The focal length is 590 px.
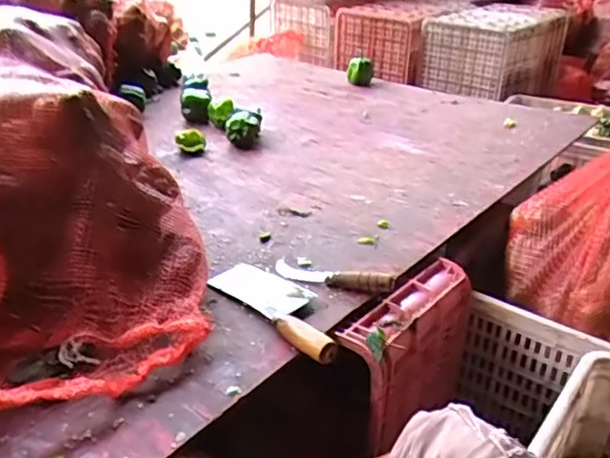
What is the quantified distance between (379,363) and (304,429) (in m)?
0.48

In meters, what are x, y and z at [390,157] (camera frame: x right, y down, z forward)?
(0.190, -0.157, 1.313)

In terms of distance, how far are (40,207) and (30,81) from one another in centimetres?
18.4

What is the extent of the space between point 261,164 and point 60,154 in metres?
0.57

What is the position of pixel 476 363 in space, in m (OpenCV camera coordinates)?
(0.300, 0.234, 1.036)

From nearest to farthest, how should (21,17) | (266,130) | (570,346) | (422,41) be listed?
(570,346) < (21,17) < (266,130) < (422,41)

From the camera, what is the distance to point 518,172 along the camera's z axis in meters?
1.22

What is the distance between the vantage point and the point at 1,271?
0.72 meters

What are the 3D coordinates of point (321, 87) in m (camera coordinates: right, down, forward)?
(0.052, -0.444, 1.866)

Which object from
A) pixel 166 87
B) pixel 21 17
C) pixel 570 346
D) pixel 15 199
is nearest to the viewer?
pixel 15 199

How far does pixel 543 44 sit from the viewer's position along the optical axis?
2.14 m

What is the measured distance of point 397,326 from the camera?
2.625 feet

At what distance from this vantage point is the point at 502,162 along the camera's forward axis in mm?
1282

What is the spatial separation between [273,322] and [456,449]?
28.4cm

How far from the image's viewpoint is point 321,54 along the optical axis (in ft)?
8.51

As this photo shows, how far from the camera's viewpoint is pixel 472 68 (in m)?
2.14

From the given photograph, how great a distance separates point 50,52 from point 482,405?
0.95 meters

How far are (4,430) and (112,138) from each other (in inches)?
16.16

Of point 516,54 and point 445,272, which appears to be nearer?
point 445,272

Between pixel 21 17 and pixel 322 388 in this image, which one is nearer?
pixel 21 17

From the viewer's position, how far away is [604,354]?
839 millimetres

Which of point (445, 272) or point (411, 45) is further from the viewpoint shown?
point (411, 45)

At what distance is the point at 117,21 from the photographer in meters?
1.62
